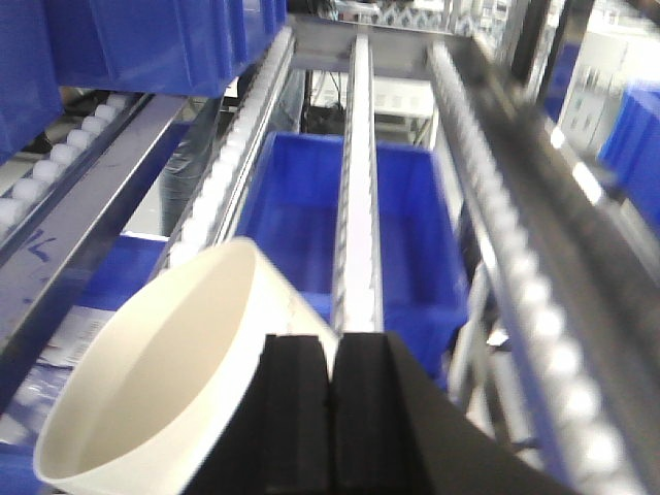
At what distance from the camera does pixel (94, 217) appear (meters)? Roughly is fine. Number only.
=> 0.42
At what distance from the camera does pixel (15, 27) appear (meters)? Roughly is fine. Number only.
=> 0.49
At what distance from the camera does pixel (166, 209) appear (meters)? Roughly is fine. Number only.
=> 1.49
At what distance from the camera does pixel (440, 41) appear (meters)? Roughly is fine. Number only.
=> 0.97
At what distance from the camera does pixel (94, 47) appear (meters)? Roughly is fine. Number only.
=> 0.58
At what distance from the camera does pixel (464, 138) appear (meters)? Roughly is fine. Number only.
=> 0.65
Let me check the distance from pixel (15, 27) to pixel (94, 47). (in meters) Roughly is fine. Number only.
=> 0.10
